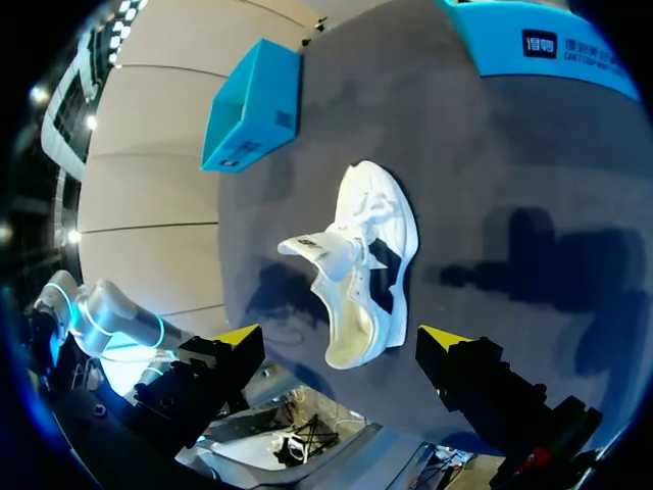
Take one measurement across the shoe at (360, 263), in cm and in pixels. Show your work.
Physical span ≈ 15.5 cm
Opposite edges: (311, 285), (418, 239)
Span in pixels = √((418 - 311)² + (285 - 239)²) = 116 px
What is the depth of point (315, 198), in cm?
42.0
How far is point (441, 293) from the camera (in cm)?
27.3
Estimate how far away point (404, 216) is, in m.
0.27
